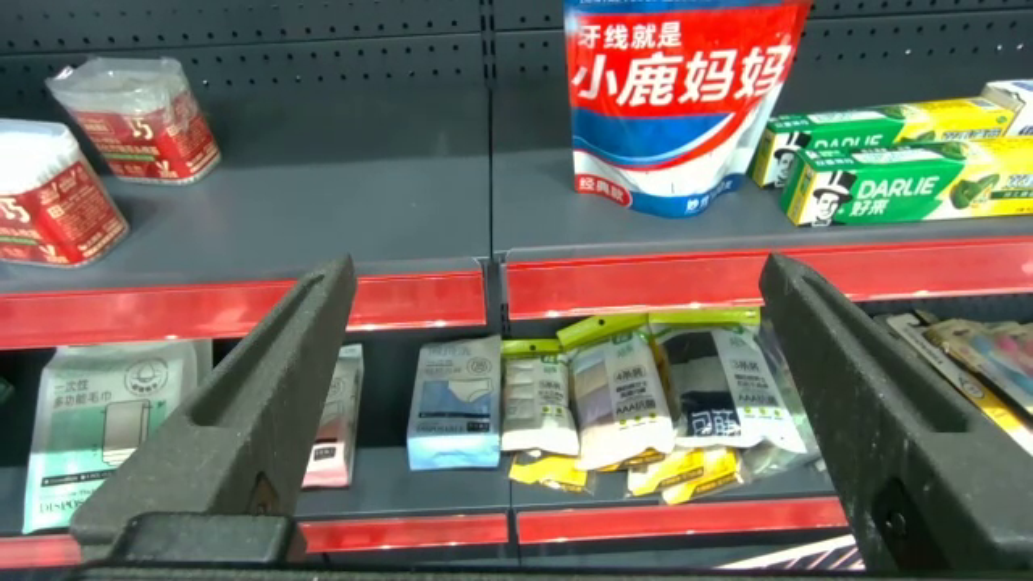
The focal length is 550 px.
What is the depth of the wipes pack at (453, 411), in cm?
78.5
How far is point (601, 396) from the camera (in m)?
0.71
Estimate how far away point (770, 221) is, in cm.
38.4
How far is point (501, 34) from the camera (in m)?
0.55
